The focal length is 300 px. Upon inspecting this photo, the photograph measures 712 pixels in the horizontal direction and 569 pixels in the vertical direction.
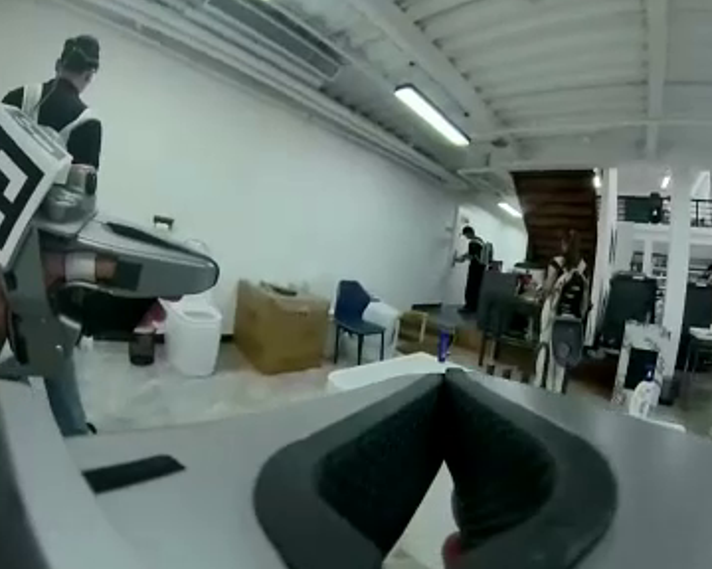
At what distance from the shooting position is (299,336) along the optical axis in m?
2.716

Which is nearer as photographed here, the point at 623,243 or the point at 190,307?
the point at 190,307

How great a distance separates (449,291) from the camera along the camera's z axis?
5.370 meters

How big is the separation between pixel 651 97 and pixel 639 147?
1.178 m

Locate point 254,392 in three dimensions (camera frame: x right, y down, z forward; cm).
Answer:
(-78.7, 81.8, 234.9)

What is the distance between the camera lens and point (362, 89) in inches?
110.00

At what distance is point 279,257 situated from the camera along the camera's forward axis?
3.340 m

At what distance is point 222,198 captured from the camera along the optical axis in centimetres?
283.9

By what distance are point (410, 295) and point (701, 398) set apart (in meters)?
4.045

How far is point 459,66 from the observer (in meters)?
1.974

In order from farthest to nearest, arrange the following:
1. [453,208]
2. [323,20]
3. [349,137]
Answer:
[453,208]
[349,137]
[323,20]

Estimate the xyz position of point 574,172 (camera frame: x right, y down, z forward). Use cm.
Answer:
(286.1, -143.7, 306.7)

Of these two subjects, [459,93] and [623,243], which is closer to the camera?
[459,93]

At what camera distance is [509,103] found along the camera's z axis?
2312 mm

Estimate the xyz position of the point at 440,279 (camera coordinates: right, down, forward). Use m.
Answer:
(1.440, -0.061, 5.098)

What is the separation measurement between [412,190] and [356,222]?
1.083 metres

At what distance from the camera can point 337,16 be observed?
1738 millimetres

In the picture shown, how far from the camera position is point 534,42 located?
4.600 feet

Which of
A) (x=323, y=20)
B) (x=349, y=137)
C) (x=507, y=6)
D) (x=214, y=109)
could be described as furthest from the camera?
(x=349, y=137)

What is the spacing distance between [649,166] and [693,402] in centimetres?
261.9

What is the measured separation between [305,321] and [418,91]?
2160 millimetres

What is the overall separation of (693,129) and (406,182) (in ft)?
12.058

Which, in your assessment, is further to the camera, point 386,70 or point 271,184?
point 271,184
